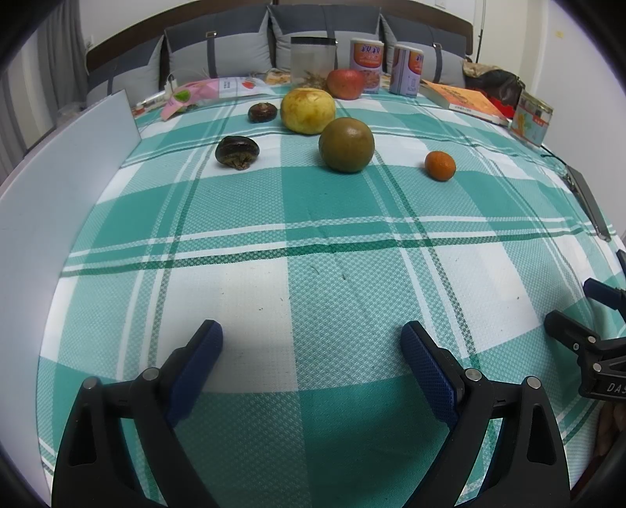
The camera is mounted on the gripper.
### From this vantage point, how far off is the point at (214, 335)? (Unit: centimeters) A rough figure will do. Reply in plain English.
Seen from the camera, the point at (214, 335) lies at a depth of 10 centimeters.

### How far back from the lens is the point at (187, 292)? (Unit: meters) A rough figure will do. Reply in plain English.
From where the picture was taken, the point at (187, 292) is about 0.13 meters away.

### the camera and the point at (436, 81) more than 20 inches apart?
yep

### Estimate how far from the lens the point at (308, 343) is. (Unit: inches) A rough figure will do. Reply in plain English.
The point at (308, 343) has a depth from the camera of 4 inches.

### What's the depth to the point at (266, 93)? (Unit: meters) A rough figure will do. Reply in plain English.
Seen from the camera, the point at (266, 93) lies at a depth of 0.36 meters.

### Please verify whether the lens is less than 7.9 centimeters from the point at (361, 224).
nope

